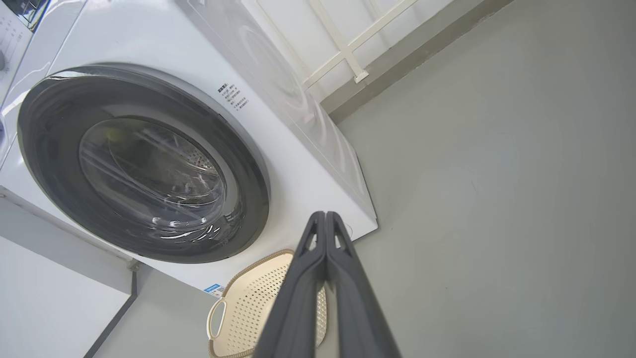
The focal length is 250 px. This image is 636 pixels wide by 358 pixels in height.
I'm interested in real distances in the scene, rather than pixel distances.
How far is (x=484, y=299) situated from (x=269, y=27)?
1196 millimetres

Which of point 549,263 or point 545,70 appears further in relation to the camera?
point 545,70

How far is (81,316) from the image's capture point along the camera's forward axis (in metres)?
1.338

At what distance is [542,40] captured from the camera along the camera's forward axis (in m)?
0.682

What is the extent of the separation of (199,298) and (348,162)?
2.750 ft

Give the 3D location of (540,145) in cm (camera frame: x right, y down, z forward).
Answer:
(46.5, -7.1, 49.3)

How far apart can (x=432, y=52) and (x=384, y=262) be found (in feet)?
3.176

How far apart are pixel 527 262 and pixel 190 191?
67.4 cm

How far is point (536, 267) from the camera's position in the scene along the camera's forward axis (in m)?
0.373

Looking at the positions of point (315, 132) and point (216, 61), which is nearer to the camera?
point (216, 61)

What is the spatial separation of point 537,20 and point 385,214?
823 mm

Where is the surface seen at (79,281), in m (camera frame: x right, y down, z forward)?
(-1.340, 0.571, 1.305)

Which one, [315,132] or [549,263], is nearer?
[549,263]

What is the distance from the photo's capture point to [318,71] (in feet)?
3.725

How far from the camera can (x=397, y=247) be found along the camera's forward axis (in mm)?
565

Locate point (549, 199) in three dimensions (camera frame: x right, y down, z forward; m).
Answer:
(0.412, 0.036, 0.421)

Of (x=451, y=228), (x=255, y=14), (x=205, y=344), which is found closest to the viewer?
(x=451, y=228)

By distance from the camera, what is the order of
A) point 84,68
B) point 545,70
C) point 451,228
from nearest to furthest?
point 84,68, point 451,228, point 545,70

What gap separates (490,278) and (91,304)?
76.60 inches

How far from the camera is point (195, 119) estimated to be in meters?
0.385

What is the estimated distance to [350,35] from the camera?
1119mm

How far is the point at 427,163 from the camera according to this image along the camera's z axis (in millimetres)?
676

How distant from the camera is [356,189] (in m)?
0.617
